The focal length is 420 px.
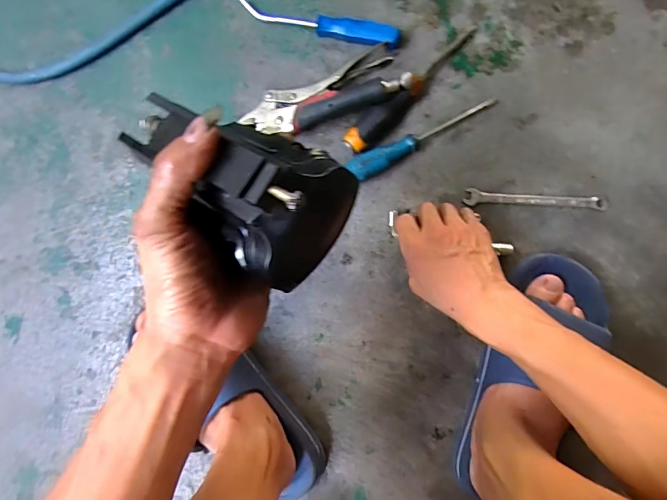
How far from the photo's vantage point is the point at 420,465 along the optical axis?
1.620 feet

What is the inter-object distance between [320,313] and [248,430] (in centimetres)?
15.6

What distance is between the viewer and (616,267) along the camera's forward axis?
18.41 inches

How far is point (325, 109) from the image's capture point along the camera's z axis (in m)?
0.473

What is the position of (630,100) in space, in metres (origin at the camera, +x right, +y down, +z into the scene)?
(0.332, -0.167, 0.465)

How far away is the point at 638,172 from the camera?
46.5 centimetres

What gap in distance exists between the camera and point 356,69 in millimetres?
478

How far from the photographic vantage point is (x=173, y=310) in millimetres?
225

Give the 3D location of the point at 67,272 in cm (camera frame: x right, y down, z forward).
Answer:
(-35.4, 3.0, 55.3)

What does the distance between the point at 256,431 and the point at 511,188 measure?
1.256 ft

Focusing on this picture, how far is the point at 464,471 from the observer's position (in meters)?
0.460

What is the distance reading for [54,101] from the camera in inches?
21.59

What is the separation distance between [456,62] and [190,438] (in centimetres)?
46.4

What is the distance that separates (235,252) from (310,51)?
367mm

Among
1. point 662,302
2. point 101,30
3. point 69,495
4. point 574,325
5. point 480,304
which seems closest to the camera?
point 69,495

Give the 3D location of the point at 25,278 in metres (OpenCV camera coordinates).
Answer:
(-0.418, 0.039, 0.564)

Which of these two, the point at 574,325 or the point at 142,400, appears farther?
the point at 574,325

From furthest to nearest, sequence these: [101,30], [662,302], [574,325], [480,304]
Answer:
1. [101,30]
2. [662,302]
3. [574,325]
4. [480,304]

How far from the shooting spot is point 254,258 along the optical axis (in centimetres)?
22.9

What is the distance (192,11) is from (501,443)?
1.929 ft

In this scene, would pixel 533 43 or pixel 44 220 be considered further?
pixel 44 220

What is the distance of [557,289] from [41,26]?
716 millimetres

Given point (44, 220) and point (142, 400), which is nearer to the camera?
point (142, 400)
